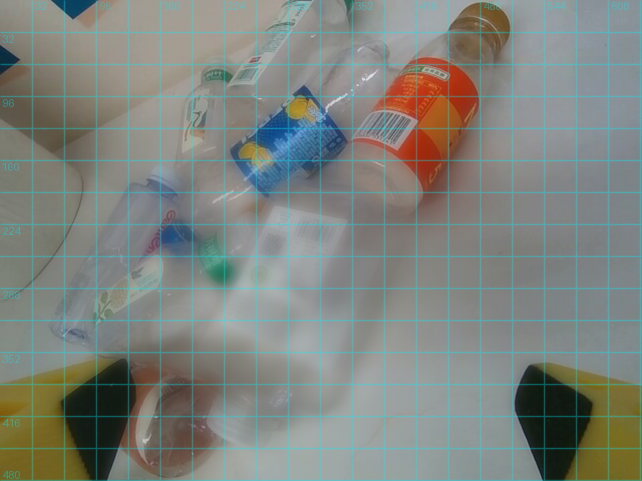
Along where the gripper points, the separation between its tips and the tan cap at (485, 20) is 24 cm.
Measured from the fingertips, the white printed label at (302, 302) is 13 cm away.
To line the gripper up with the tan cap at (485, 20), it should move 11 cm to the right and 9 cm up.
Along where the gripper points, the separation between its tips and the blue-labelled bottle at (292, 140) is 22 cm.
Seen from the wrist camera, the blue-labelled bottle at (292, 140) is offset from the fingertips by 2 cm to the left.
